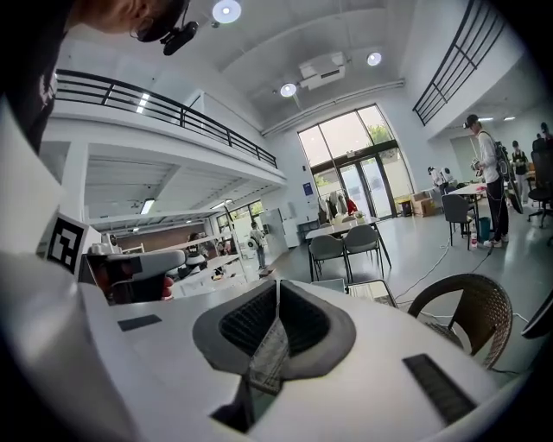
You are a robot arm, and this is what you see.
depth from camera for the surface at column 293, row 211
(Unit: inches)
Roughly 208.1 inches.
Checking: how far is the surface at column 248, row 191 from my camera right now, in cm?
Roughly 557.4 centimeters from the viewpoint.
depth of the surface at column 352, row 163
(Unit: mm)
Close to 4283 millimeters.
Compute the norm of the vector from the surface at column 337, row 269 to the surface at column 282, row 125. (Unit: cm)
That's roughly 550.9 centimeters.
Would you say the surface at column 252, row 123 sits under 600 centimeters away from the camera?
Yep
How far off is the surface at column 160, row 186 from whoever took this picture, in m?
The surface at column 160, row 186 sits about 2.374 meters away.
